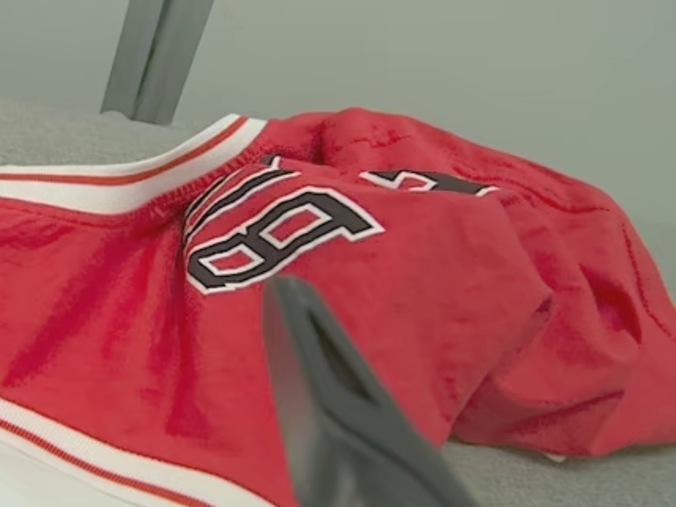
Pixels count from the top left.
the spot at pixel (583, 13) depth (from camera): 87.9 centimetres
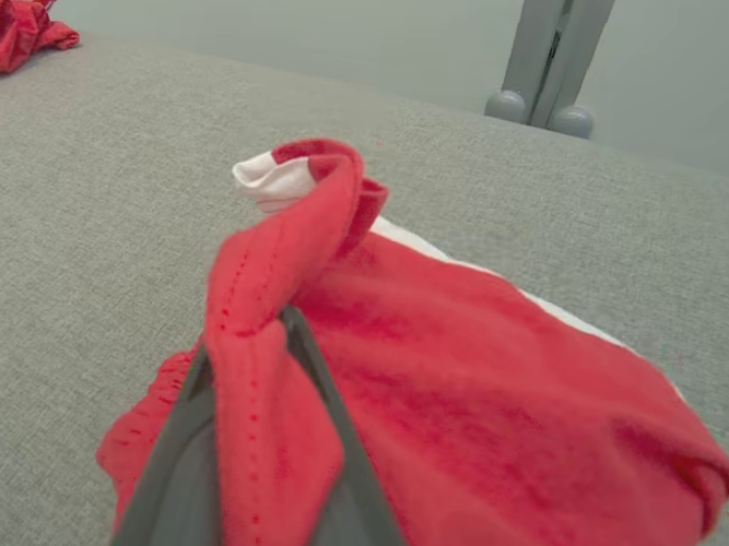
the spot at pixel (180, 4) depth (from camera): 70.2 centimetres
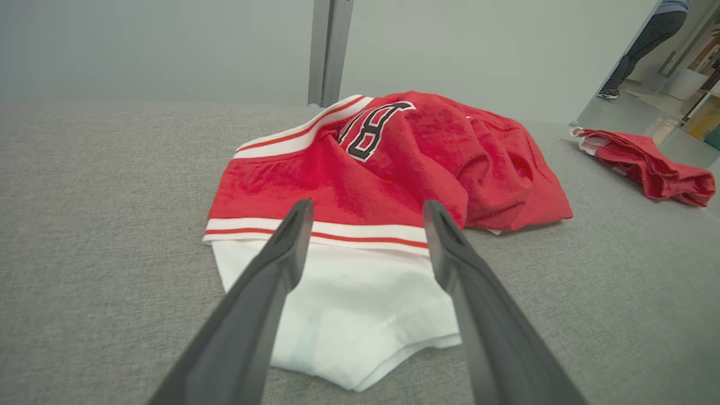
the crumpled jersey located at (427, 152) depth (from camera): 19.5 centimetres
